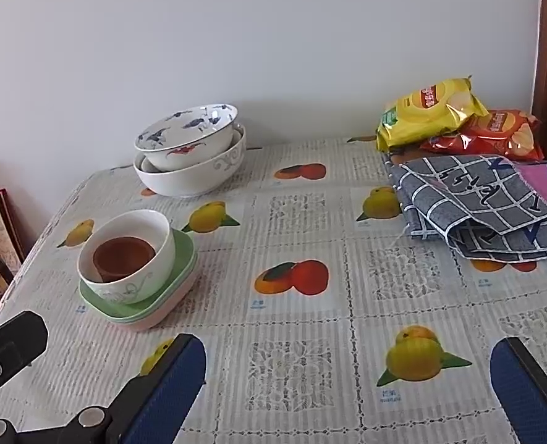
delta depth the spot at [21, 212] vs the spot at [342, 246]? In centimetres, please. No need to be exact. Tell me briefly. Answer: Just about 41 cm.
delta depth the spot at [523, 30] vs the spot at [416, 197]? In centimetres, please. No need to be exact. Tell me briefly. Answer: Just about 13 cm.
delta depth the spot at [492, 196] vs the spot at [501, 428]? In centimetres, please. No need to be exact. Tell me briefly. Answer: Just about 20 cm.
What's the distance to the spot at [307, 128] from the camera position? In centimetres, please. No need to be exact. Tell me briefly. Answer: Around 71 cm.
